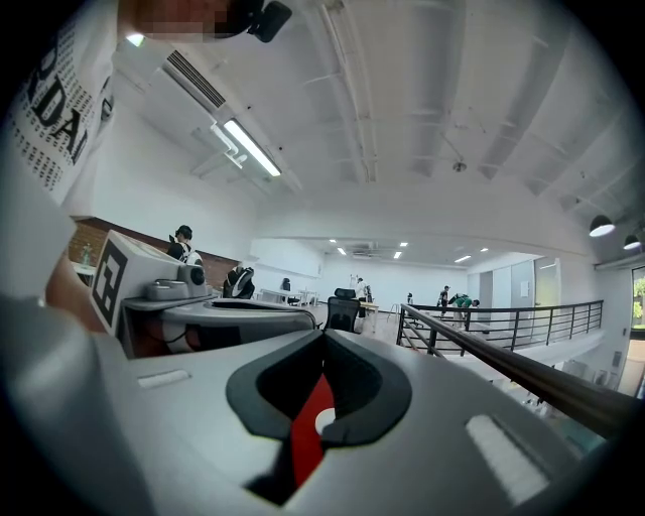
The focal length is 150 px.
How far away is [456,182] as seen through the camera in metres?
2.267

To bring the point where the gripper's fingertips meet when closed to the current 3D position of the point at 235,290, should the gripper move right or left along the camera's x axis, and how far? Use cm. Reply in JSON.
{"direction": "left", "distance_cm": 134.4}

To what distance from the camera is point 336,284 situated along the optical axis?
6.313 m

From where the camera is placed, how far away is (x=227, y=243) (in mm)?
2995

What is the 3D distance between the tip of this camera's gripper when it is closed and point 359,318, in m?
5.807

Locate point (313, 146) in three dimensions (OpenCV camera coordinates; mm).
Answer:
(-190, -1827, 2230)

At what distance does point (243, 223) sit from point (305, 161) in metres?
2.024

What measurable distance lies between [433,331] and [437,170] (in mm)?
2869

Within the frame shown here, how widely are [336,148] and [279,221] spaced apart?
78.57 inches

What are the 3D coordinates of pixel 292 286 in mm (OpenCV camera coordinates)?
(-1236, 1214, 5623)

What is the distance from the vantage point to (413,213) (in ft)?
8.177

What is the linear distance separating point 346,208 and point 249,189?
7.944 feet

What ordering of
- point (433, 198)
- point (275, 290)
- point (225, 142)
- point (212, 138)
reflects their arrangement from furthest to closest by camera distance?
point (275, 290), point (433, 198), point (212, 138), point (225, 142)

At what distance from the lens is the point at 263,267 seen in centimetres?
422.8

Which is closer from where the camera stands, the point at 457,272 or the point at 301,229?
the point at 301,229

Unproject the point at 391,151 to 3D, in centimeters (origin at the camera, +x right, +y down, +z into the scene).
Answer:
(113.3, -176.6, 217.2)

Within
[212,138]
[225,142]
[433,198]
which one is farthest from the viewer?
[433,198]

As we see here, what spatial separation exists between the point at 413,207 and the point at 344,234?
1414 millimetres

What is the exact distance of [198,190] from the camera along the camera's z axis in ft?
7.301

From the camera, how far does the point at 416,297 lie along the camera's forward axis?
5250mm

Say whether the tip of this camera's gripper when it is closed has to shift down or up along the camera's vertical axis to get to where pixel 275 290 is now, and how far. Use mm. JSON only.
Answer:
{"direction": "down", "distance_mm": 1112}

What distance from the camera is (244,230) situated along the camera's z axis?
3.379m

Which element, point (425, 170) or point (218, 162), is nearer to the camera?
point (218, 162)

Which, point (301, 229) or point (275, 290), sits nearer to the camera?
point (301, 229)

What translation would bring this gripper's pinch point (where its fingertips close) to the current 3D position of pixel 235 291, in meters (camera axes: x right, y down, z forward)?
(-1.343, 0.501, 1.939)

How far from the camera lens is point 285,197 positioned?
350.9 cm

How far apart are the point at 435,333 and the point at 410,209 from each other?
7.398 ft
